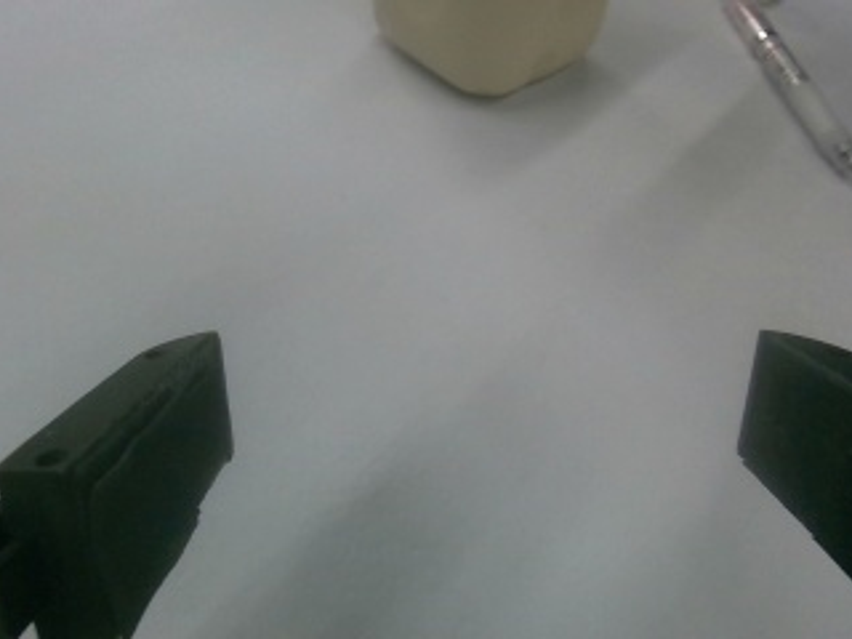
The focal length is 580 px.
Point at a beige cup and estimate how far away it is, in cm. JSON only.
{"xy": [493, 46], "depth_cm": 21.1}
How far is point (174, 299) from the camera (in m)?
0.170
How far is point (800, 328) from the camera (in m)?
0.181
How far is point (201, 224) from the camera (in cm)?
18.8
